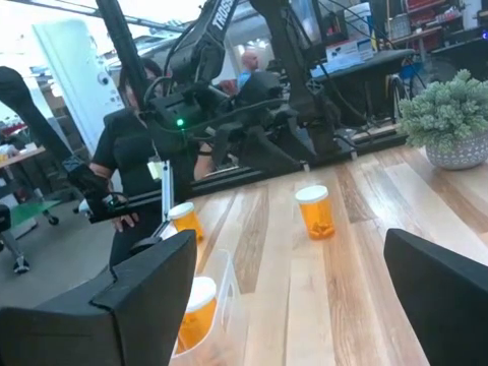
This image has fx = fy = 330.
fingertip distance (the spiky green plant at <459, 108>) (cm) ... 45.0
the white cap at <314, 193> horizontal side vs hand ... right
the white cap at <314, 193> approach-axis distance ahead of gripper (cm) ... 32.4
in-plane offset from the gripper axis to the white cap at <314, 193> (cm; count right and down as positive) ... (6.2, 11.4)
